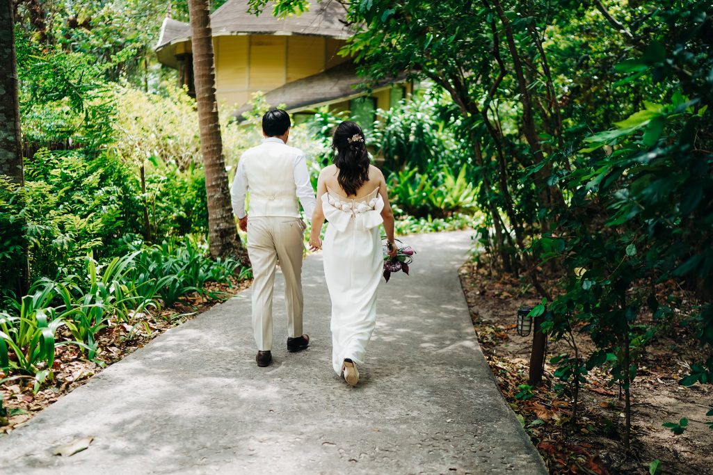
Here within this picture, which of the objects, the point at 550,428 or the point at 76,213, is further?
the point at 76,213

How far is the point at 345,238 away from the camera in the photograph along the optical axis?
4812mm

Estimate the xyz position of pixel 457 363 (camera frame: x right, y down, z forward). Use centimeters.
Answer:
(87, 109, 520)

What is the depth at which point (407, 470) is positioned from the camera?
130 inches

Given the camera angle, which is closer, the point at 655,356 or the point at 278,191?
the point at 278,191

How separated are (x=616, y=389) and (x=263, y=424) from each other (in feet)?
11.5

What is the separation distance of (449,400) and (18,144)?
4581 millimetres

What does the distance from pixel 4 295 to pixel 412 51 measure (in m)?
4.71

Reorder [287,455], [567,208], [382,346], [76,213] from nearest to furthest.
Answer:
1. [287,455]
2. [567,208]
3. [382,346]
4. [76,213]

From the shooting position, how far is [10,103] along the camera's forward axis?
5.60 m

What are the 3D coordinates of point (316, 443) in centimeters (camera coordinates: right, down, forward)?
(-24, 122, 358)

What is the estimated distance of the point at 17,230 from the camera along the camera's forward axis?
5500mm

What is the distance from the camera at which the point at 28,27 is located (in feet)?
39.5

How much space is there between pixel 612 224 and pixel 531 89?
15.5 feet

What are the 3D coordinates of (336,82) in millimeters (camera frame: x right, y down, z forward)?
(-631, -4853, 18844)

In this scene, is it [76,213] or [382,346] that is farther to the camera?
[76,213]

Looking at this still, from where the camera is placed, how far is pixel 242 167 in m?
5.05

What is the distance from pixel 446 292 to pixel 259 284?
399 cm

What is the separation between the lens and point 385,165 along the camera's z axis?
1667 centimetres

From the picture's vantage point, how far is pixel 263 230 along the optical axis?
4977 millimetres

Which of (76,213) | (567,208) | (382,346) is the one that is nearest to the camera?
(567,208)

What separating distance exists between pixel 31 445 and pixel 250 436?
4.05 ft

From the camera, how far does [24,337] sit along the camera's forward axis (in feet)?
15.4
